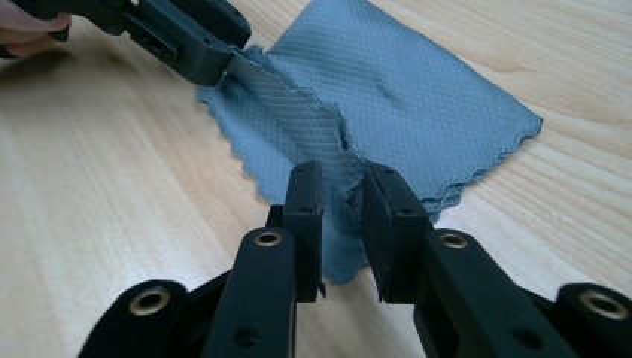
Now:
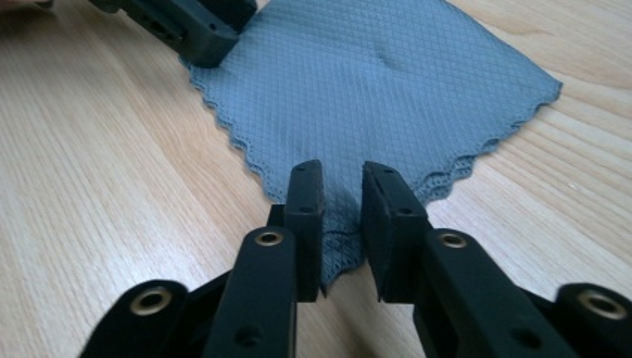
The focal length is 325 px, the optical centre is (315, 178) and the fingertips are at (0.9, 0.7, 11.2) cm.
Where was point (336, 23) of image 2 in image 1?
[338, 56]
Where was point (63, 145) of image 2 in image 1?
[89, 175]
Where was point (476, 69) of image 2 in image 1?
[466, 103]
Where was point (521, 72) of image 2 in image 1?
[506, 107]
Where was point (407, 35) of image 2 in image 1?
[403, 69]
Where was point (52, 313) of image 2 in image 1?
[74, 329]
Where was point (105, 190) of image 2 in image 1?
[125, 216]
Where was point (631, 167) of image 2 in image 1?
[607, 196]
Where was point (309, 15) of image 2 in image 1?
[314, 51]
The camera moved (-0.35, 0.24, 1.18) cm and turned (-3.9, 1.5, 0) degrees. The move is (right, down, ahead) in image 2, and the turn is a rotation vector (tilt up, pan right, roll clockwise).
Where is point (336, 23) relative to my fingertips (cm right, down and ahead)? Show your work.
Match in image 1: (338, 56)
Lens distortion: small
Without the rotation = (338, 56) rotated by (3.9, -1.5, 0) degrees = (330, 30)
Shift in y = 30 - 23 = 7 px, too small to triangulate
Depth ≈ 15.6 cm
Right of the camera = (x - centre x) × depth / focal length = (336 - 315) × 15.6 / 325 = 1.0 cm
Down from the camera = (y - centre y) × depth / focal length = (23 - 178) × 15.6 / 325 = -7.4 cm
From the fingertips = (right, down, depth) - fingertips = (1.0, -7.4, 15.6) - (0.9, 0.7, 11.2) = (0.1, -8.1, 4.4) cm
Would closing now pinch that exact spot? no
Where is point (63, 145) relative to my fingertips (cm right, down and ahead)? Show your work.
Match in image 1: (89, 175)
Lens distortion: small, but the parallax is too slight for a reliable depth
Depth ≈ 13.7 cm
Right of the camera = (x - centre x) × depth / focal length = (63 - 315) × 13.7 / 325 = -10.6 cm
Down from the camera = (y - centre y) × depth / focal length = (145 - 178) × 13.7 / 325 = -1.4 cm
From the fingertips = (right, down, depth) - fingertips = (-10.6, -1.4, 13.7) - (0.9, 0.7, 11.2) = (-11.5, -2.1, 2.5) cm
Would closing now pinch that exact spot? no
